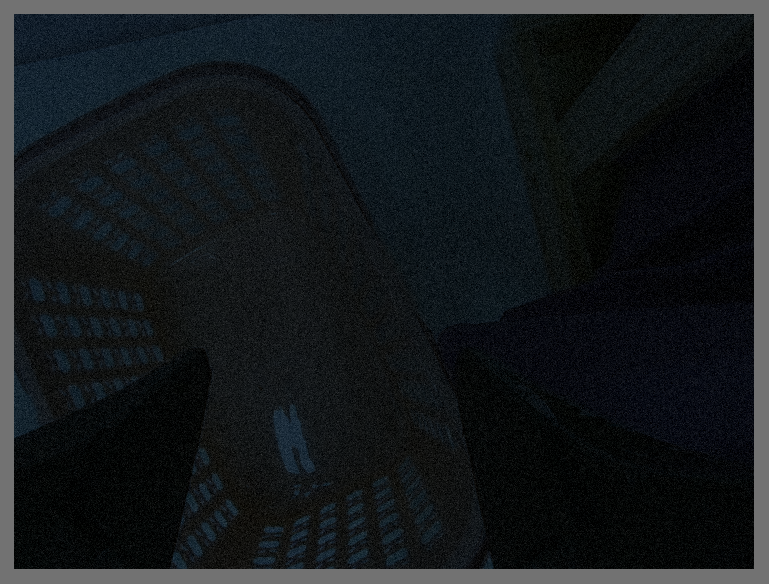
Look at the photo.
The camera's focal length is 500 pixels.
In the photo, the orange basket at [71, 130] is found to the left of the gripper.
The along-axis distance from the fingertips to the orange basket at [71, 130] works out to 143 mm.
